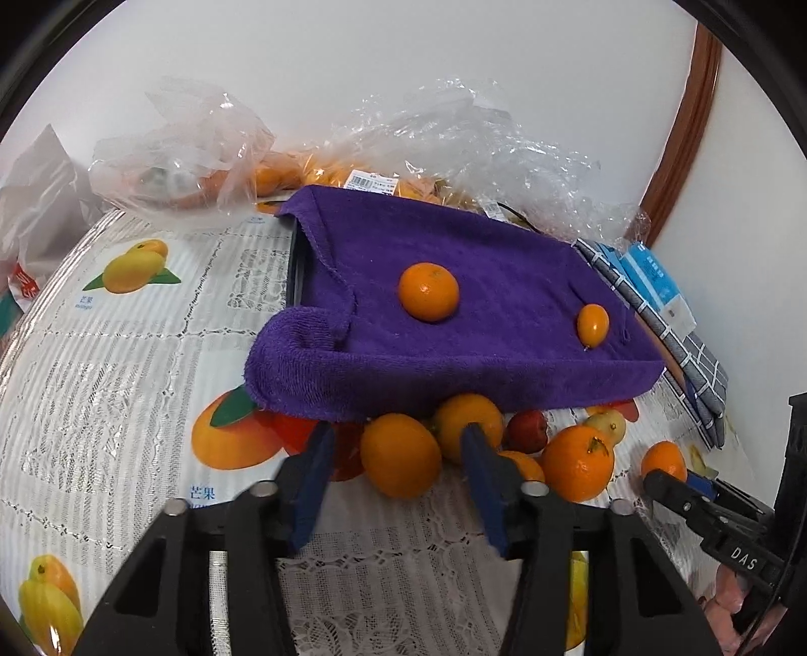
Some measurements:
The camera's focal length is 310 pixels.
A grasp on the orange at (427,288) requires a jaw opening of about 3.9 centimeters.
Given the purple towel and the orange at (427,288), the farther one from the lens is the orange.
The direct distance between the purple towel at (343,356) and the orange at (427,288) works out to 8.7 centimeters.
